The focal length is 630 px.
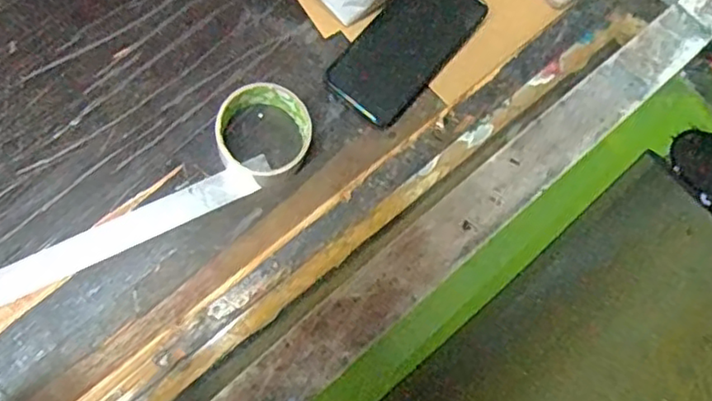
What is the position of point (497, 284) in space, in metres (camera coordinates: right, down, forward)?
(0.079, 0.047, 0.390)

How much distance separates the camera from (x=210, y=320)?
39.6 cm

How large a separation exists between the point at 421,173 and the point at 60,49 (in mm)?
373

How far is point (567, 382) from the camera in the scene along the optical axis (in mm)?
386

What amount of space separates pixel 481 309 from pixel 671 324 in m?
0.114

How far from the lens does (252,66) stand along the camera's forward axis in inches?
23.28

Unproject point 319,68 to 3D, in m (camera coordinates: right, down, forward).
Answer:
(-0.036, -0.127, 0.599)

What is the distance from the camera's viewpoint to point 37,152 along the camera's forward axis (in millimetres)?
541

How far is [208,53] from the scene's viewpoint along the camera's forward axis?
58.8 centimetres

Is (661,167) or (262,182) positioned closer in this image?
(661,167)

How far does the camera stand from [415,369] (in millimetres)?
366

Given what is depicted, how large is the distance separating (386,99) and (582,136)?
24.6 cm

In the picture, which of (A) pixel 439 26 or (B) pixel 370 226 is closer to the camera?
(B) pixel 370 226

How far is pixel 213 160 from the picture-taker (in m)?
0.565

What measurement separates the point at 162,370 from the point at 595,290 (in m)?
0.263

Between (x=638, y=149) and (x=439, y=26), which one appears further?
(x=439, y=26)

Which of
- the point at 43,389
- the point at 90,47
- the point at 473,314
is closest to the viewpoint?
the point at 473,314

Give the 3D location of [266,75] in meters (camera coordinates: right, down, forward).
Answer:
(-0.087, -0.120, 0.593)

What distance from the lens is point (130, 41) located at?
22.80 inches

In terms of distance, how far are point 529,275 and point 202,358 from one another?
0.663 feet

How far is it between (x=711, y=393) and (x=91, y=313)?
44.0 centimetres

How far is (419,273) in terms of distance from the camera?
33.9cm

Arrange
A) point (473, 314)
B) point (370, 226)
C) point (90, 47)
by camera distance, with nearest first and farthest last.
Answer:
point (473, 314), point (370, 226), point (90, 47)
